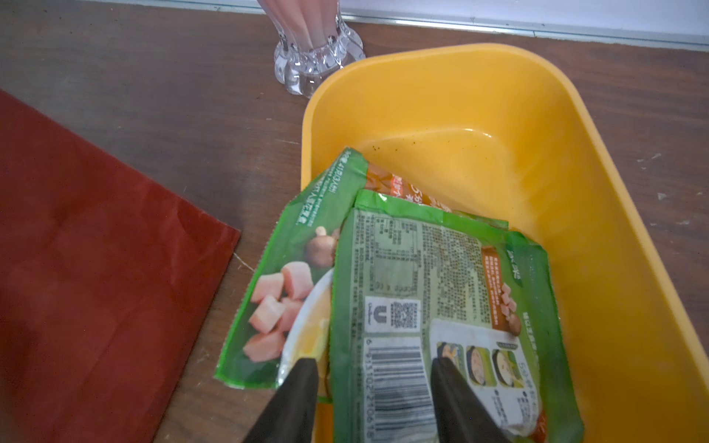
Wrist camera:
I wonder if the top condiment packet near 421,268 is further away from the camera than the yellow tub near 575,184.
no

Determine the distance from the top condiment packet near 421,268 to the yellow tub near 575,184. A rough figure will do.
about 4 inches

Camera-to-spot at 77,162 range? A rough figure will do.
about 4 inches

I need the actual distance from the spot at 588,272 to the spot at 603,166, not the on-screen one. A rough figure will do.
about 2 inches

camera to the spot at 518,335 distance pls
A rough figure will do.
about 6 inches

